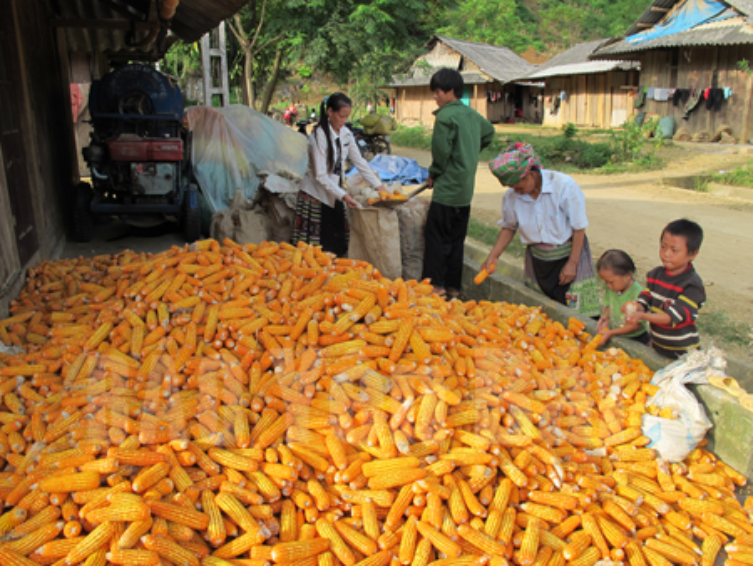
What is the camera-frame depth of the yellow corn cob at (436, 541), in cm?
236.3
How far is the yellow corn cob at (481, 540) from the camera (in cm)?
237.5
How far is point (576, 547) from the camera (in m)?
2.48
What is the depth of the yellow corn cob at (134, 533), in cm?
223.8
